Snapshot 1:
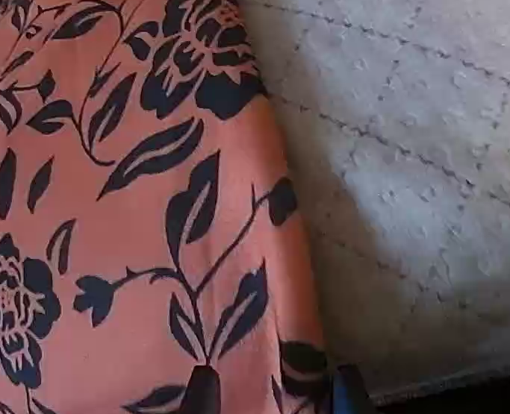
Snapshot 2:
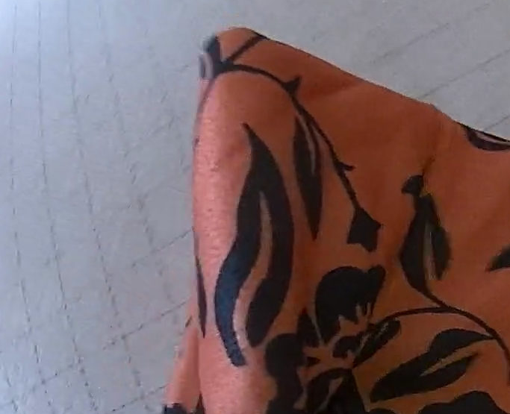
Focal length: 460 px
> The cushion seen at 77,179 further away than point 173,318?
yes
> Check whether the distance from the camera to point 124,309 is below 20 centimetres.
no
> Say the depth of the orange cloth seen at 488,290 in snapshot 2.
around 14.6 centimetres
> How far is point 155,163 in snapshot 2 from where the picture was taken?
around 27.0 centimetres
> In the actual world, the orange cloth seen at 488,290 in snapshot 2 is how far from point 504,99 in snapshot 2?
around 12.8 centimetres
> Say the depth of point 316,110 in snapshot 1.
around 13.0 centimetres
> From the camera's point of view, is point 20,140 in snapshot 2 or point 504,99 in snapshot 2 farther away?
point 20,140 in snapshot 2
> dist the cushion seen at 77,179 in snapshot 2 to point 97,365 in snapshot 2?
around 12.0 centimetres
